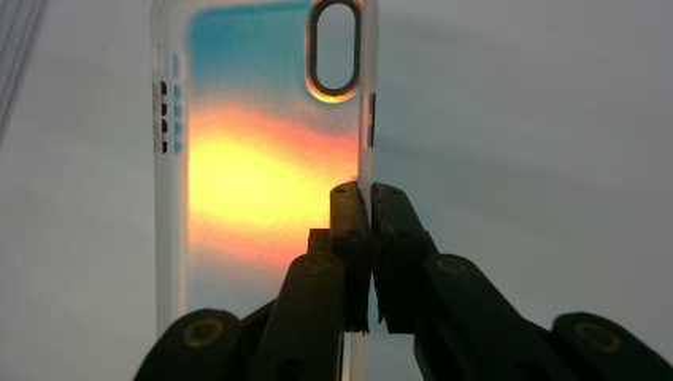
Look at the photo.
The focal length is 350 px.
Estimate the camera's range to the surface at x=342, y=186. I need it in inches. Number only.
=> 3.6
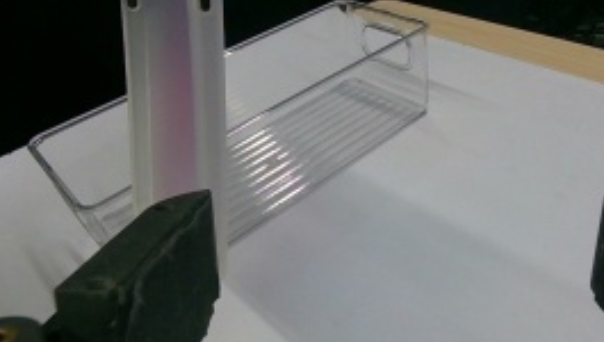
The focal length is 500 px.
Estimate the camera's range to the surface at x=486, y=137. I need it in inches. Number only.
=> 13.8
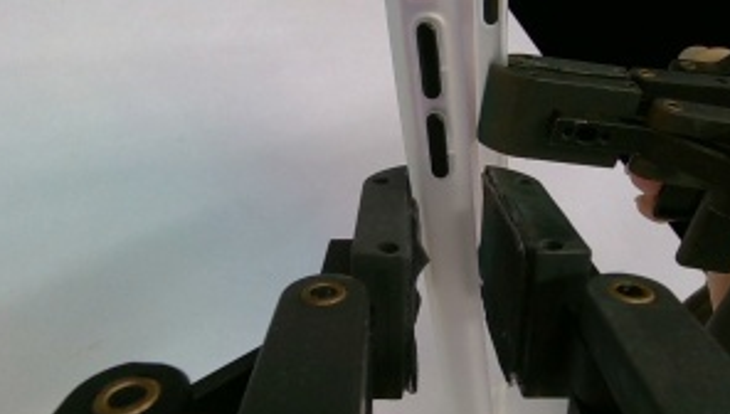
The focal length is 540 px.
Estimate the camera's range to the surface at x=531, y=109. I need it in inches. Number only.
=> 5.7
